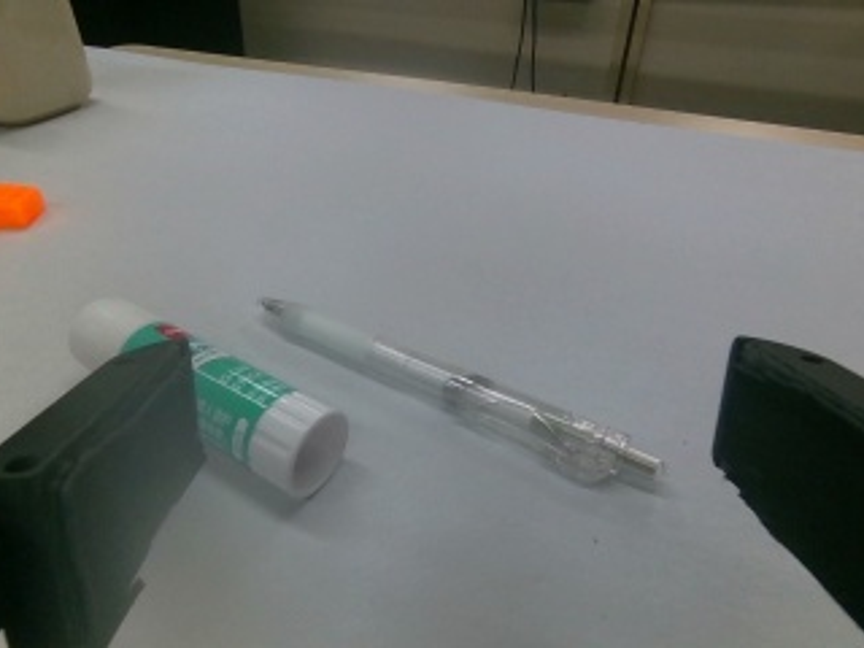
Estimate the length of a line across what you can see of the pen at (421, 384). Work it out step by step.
Actual size ≈ 13.7 cm
Edges: (271, 323), (649, 477)
Size in the image = sqrt((649 - 271)^2 + (477 - 323)^2) = 408 px
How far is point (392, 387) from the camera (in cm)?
19.2
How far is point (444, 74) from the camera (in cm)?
153.2
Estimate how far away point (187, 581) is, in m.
0.141
